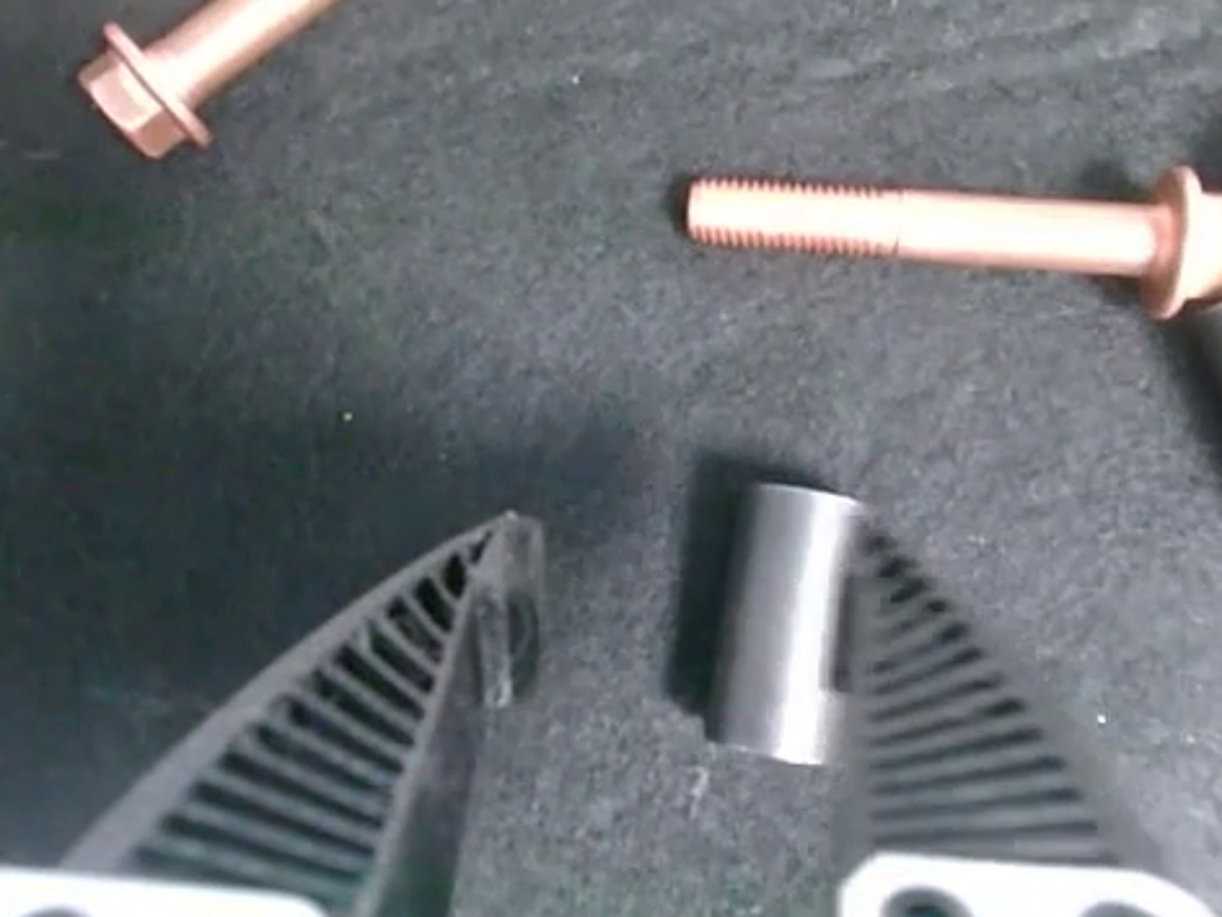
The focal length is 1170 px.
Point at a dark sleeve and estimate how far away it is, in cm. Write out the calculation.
Position in the image: (780, 617)
Endpoints: (770, 757), (810, 491)
Span in the image = sqrt((810 - 770)**2 + (757 - 491)**2) = 269 px
True span ~ 3.5 cm
Depth = focal length * true span / span in the image = 1170 * 3.5 / 269 = 15.2 cm
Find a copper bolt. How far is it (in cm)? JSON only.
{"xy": [948, 221], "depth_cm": 17.0}
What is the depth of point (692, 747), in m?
0.168
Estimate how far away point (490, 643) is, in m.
0.118
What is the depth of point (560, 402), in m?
0.176
